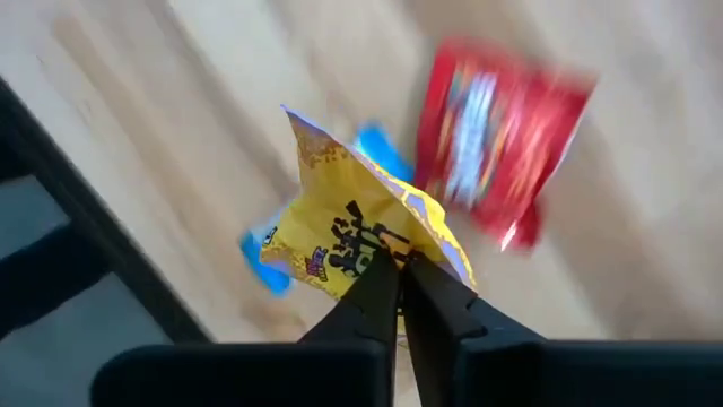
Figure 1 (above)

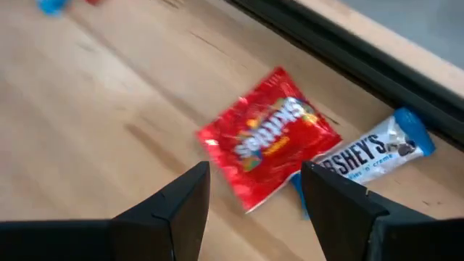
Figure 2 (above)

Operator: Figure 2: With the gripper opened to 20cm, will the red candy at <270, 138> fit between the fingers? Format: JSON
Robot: {"estimate": true}
